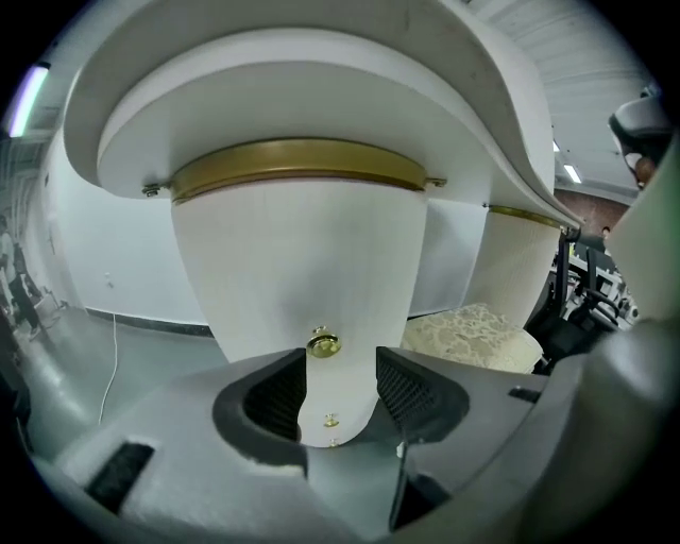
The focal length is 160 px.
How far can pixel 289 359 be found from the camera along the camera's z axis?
7.5 centimetres

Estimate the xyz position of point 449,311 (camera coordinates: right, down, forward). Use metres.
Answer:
(0.318, 0.118, 0.399)

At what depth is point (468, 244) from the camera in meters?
0.612

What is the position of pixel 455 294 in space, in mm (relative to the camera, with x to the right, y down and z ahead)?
(668, 139, 798)

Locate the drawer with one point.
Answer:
(308, 266)

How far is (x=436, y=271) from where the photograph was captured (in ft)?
2.422

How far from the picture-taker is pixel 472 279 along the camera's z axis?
21.62 inches

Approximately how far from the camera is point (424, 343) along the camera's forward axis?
0.311m

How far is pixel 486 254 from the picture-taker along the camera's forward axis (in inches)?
18.51

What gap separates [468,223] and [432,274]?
30.0 centimetres

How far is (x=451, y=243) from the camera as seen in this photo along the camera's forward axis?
0.638m

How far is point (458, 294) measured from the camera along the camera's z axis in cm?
79.0
